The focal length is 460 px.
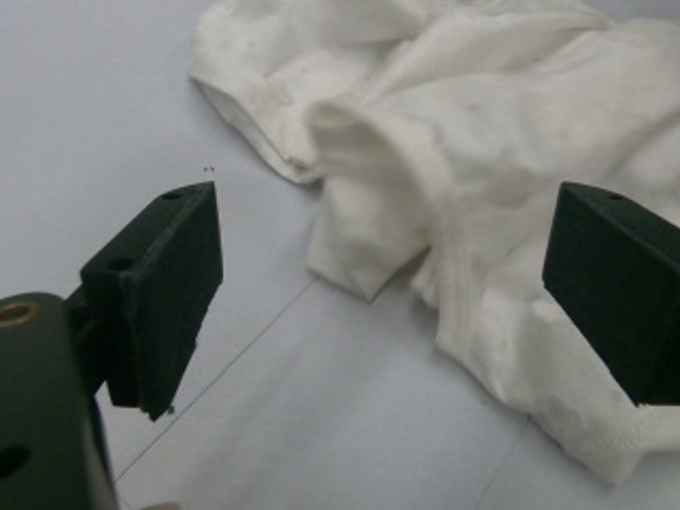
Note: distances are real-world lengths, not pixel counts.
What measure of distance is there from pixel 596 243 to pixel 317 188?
0.406 ft

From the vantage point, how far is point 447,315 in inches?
6.62

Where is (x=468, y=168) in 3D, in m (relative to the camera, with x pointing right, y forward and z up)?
(0.043, 0.153, 0.029)

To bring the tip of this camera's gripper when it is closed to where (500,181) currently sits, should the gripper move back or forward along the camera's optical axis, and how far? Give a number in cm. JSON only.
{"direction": "forward", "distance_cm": 4.9}

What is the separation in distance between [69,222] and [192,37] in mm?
107

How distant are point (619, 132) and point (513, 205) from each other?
2.00 inches

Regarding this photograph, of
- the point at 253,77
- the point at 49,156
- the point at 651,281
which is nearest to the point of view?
the point at 651,281

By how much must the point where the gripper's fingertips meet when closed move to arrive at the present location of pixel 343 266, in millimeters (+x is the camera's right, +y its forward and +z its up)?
(-7, 70, -9)

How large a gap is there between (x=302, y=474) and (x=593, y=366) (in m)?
0.109

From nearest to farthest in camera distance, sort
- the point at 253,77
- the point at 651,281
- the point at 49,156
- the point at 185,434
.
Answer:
the point at 651,281 < the point at 185,434 < the point at 49,156 < the point at 253,77

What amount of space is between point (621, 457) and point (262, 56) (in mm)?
224

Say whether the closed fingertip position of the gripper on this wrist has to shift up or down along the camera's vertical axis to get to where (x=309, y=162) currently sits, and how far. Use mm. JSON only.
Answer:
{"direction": "up", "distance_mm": 35}

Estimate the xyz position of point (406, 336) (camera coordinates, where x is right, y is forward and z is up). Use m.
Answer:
(0.025, 0.171, -0.030)

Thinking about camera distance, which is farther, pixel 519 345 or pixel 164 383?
pixel 519 345

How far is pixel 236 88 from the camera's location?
0.700ft

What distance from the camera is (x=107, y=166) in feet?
0.626

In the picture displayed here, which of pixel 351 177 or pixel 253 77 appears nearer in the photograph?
pixel 351 177

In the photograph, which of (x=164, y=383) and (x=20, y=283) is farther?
(x=20, y=283)

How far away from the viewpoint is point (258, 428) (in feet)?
0.503

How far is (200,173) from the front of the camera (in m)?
0.193

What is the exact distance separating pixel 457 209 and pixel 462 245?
0.014m

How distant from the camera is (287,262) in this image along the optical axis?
0.180 m

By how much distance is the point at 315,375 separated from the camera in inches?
6.39

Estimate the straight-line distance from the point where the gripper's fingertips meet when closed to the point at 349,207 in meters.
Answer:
0.063

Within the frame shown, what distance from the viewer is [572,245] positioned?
9.8 centimetres

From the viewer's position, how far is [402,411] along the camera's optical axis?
0.160 meters

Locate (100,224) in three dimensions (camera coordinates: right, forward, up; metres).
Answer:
(-0.092, 0.179, 0.012)
